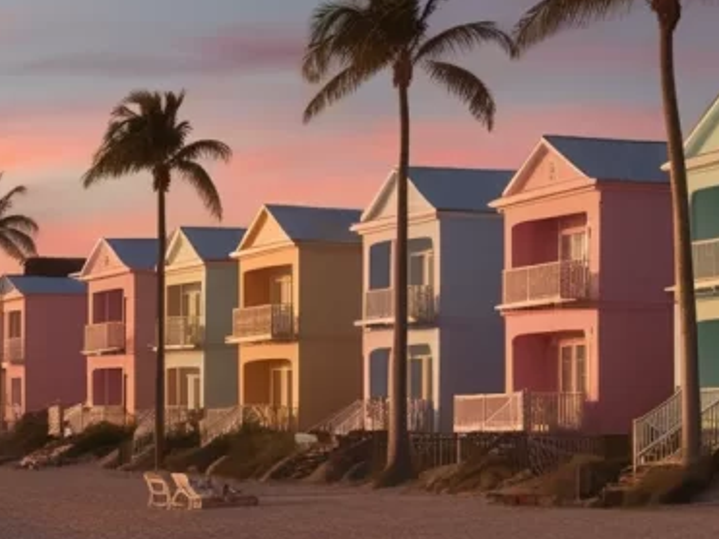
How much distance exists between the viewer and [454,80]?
40.6m

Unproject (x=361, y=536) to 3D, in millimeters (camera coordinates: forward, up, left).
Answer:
(25547, -3931, -18)

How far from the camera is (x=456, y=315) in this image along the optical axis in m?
48.0

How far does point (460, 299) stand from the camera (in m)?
48.1

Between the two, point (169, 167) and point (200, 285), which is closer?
point (169, 167)

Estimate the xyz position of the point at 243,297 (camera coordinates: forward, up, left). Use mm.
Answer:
(58253, -954, 3936)

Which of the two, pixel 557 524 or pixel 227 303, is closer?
pixel 557 524

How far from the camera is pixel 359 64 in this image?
40555 mm

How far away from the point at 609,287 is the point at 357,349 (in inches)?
571

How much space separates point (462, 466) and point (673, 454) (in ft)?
17.3

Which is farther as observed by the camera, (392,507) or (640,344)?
(640,344)

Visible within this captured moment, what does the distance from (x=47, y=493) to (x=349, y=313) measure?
1661cm

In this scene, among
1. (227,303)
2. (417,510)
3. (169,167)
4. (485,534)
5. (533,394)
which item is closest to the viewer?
(485,534)

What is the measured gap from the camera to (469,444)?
4046 centimetres

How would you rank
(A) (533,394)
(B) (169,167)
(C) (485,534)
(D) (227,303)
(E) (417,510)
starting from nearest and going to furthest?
(C) (485,534) → (E) (417,510) → (A) (533,394) → (B) (169,167) → (D) (227,303)

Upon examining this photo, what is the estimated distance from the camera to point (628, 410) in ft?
134

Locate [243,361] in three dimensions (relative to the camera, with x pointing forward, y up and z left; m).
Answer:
(57.19, -3.07, 3.86)

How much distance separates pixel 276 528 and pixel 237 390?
32.2 m

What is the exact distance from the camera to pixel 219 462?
4626 cm

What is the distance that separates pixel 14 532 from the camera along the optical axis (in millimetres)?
27306

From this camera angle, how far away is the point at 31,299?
254ft

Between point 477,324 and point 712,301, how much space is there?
10.9m

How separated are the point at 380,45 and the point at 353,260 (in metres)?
15.2
